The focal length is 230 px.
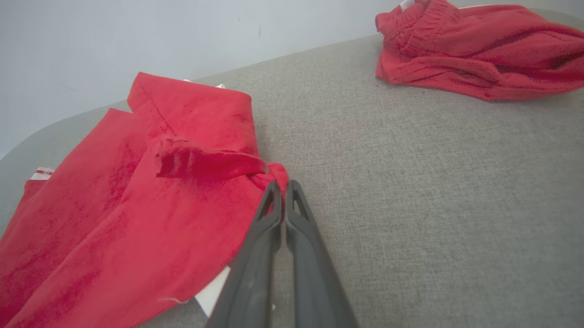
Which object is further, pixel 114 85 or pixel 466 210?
pixel 114 85

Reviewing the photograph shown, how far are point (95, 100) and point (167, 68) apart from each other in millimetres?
261

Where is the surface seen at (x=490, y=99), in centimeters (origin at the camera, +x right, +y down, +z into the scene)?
(14.7, -4.7, 16.1)

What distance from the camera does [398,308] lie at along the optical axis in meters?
0.103

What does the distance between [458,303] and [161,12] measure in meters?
0.581

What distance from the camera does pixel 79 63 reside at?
19.96 inches

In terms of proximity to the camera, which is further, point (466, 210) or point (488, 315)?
point (466, 210)

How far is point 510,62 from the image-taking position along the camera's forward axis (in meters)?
0.152

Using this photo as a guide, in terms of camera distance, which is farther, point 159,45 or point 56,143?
point 159,45

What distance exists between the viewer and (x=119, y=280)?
0.400 feet

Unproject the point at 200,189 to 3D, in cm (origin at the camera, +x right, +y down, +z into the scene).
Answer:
(-5.6, 1.7, 13.8)

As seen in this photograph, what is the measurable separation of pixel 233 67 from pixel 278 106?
340 mm

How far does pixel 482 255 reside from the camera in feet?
0.352

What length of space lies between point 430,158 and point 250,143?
118 mm

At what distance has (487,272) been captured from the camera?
0.103 m

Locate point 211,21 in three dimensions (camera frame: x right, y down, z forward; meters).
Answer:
(-0.156, -0.275, 0.430)

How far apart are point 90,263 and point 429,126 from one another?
0.241 m

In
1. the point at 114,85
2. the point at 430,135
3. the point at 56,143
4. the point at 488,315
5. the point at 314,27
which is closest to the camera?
the point at 488,315

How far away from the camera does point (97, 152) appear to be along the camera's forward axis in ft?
0.631

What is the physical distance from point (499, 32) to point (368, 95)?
98 mm

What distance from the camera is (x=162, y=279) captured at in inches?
4.60

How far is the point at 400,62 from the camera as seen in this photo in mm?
191

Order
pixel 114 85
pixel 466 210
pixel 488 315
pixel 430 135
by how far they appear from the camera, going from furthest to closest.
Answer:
pixel 114 85 > pixel 430 135 > pixel 466 210 > pixel 488 315
